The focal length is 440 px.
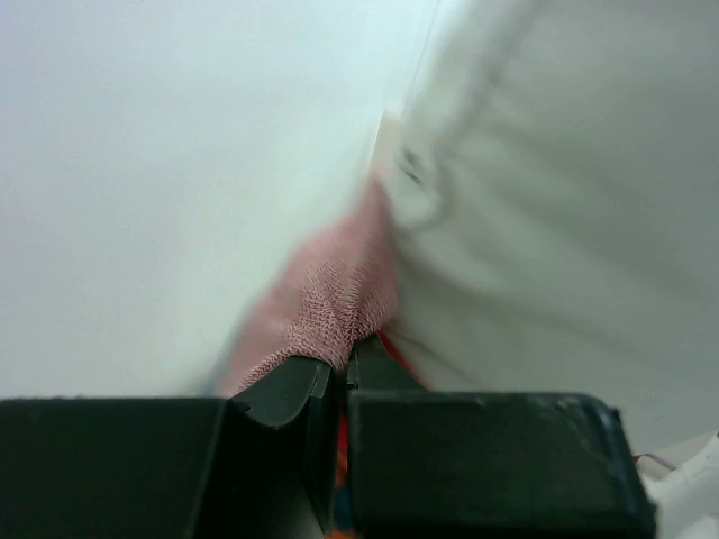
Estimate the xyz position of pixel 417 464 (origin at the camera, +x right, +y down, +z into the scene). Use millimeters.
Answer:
(4, 13, 31)

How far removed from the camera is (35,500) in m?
0.030

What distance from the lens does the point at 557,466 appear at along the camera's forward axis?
0.102 ft

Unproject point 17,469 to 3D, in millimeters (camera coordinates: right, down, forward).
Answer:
(-25, 14, 32)

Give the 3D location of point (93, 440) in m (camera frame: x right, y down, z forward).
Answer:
(-0.020, 0.012, 0.033)

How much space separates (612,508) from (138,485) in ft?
0.109

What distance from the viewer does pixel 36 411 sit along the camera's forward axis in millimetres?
36

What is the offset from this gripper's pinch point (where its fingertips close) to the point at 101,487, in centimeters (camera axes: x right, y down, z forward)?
(-1.2, -0.1, -11.9)

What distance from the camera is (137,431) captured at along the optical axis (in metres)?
0.035

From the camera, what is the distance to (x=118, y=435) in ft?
0.110

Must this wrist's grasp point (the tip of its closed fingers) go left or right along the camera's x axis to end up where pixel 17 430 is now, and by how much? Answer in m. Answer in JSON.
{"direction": "left", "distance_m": 0.021}

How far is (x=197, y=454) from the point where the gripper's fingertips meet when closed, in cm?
11.1

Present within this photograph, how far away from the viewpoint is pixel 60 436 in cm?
3.3

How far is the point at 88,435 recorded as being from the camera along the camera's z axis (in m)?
0.033

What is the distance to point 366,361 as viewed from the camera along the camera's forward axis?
100mm

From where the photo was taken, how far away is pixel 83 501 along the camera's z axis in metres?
0.030

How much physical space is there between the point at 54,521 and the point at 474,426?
0.030m
